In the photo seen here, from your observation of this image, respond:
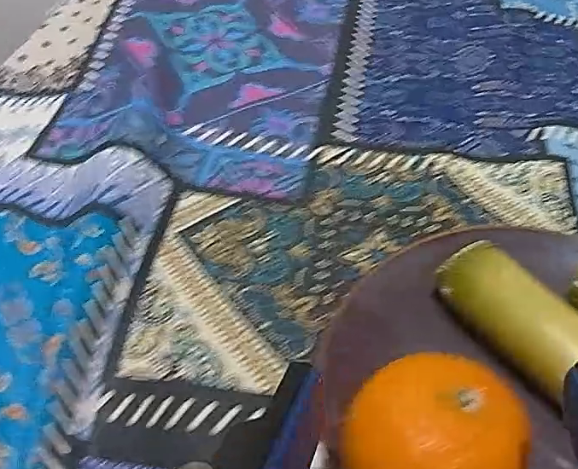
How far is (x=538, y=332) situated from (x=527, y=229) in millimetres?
79

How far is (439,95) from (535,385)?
0.757 feet

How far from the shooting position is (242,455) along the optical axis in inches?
3.39

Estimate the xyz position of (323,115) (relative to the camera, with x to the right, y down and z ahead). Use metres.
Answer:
(0.021, -0.080, 0.349)

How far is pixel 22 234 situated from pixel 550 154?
1.064 feet

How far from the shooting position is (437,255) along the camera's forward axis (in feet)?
0.79

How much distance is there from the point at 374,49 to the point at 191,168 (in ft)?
0.60

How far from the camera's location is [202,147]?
0.32m

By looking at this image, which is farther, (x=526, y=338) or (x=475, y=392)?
(x=526, y=338)

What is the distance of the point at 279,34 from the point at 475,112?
0.17m

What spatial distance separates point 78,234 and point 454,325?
0.610 ft

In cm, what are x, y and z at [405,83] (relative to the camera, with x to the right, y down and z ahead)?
(8.1, -11.1, 36.8)

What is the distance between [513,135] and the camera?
32.6 centimetres

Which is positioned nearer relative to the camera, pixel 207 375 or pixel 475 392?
pixel 475 392

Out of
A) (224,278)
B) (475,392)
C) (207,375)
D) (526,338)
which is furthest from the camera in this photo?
(224,278)

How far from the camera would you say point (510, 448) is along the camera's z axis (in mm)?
142

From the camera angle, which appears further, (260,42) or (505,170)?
(260,42)

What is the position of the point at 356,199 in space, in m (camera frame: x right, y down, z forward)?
(0.038, -0.020, 0.297)

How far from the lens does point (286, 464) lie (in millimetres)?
89

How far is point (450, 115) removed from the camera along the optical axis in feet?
1.13

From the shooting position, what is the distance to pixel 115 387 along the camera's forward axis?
219 mm

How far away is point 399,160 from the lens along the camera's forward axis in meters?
0.32

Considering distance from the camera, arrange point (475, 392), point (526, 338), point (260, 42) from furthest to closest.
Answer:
point (260, 42) → point (526, 338) → point (475, 392)
